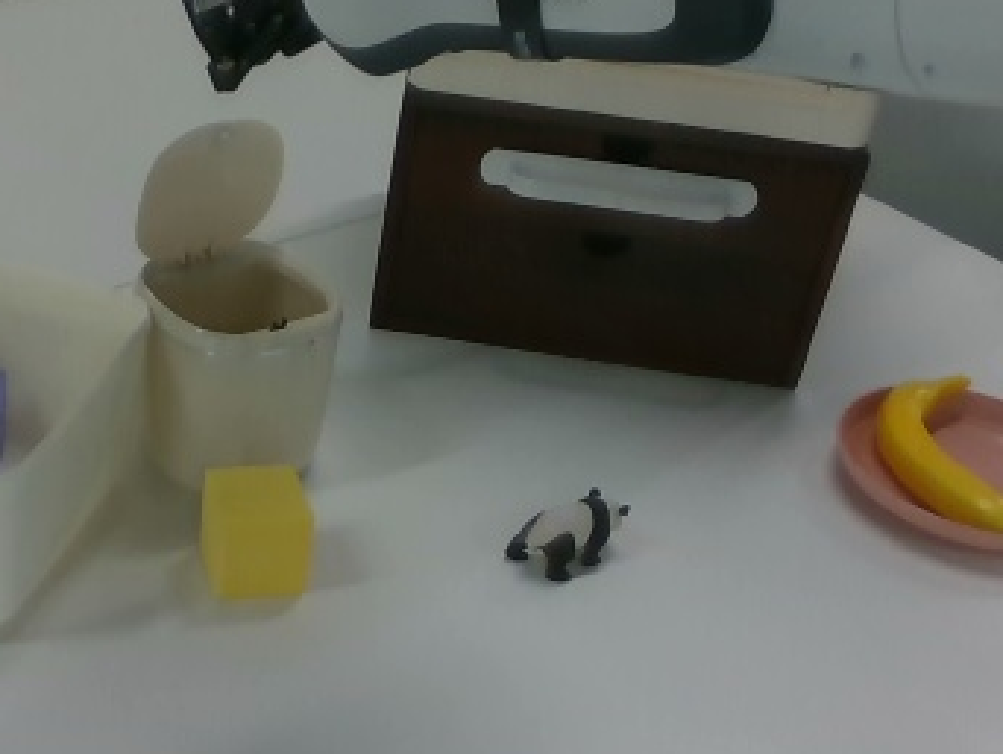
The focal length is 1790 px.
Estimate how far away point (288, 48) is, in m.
1.144
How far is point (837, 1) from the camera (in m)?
0.722
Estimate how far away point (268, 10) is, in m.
1.081
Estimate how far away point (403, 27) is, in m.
0.846
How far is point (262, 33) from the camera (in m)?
1.101
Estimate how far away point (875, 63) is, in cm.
73.0
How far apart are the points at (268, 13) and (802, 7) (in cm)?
41.9
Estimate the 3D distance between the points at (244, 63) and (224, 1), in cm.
7.8
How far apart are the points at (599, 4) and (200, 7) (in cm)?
35.9
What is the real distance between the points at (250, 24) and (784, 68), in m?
0.421
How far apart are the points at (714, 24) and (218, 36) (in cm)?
41.9
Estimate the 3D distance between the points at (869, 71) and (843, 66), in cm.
1.1
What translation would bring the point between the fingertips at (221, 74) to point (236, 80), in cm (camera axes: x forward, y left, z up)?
-1.1, -1.0, -0.6
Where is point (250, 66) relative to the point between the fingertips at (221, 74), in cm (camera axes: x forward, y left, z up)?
-2.5, -1.9, 0.1
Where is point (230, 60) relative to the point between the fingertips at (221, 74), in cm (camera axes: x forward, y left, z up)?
-3.4, -0.6, 0.3
